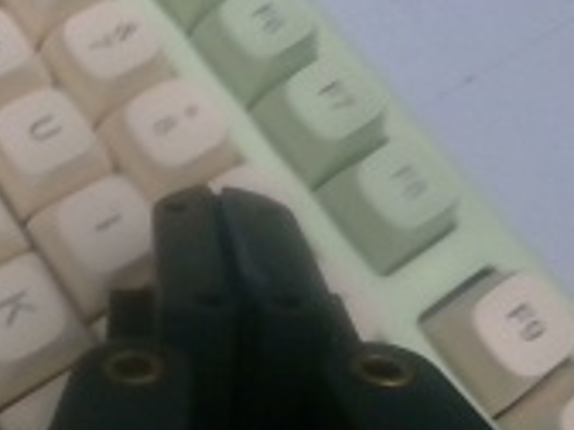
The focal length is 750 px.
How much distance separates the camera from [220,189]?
0.118m

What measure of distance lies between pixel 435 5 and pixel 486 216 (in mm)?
98

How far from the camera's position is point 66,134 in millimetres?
114

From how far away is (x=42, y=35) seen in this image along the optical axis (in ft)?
0.404

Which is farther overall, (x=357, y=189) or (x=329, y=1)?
(x=329, y=1)

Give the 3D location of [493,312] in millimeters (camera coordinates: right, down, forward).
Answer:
(31, 15, 122)

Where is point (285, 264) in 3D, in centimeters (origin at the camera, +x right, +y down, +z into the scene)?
(0.0, 0.6, 8.4)

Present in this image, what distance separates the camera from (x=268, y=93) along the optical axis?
13.2 centimetres

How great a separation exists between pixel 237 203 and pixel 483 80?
0.431 feet

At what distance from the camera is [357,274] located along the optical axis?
0.125 meters

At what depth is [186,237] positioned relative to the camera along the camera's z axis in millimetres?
88

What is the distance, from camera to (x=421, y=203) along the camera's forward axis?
127mm

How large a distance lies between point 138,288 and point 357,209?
4.3 centimetres

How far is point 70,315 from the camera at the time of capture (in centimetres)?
10.2

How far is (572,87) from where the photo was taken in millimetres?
222

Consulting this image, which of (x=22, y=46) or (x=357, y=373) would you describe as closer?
(x=357, y=373)

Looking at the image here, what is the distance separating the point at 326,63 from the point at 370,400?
0.077m

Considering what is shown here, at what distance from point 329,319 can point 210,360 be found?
13 millimetres

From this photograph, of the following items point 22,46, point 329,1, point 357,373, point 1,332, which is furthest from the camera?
point 329,1

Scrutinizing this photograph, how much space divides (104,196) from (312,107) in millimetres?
39

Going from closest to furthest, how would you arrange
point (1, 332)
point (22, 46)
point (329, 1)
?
point (1, 332), point (22, 46), point (329, 1)

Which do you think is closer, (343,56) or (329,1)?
(343,56)

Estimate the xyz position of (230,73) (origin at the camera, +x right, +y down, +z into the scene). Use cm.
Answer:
(-1.0, -2.5, 13.3)
